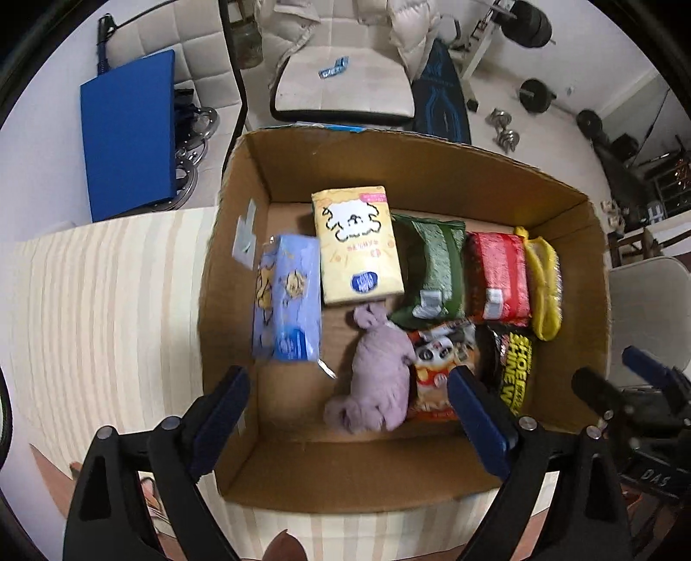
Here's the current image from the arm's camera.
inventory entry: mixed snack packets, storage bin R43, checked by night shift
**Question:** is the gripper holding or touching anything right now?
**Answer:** no, nothing that i can see

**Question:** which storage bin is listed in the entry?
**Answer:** bin R43

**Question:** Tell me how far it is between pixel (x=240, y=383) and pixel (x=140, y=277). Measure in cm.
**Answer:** approx. 28.3 cm

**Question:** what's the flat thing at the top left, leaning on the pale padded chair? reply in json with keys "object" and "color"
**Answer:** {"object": "flat rectangular board or folder", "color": "blue"}

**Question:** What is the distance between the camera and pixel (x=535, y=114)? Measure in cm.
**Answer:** approx. 127.2 cm

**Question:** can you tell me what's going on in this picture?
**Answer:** a robot gripper's view looking down into an open cardboard box with several colorful packets and a soft purplish-pink item, with chairs and some weights in the background.

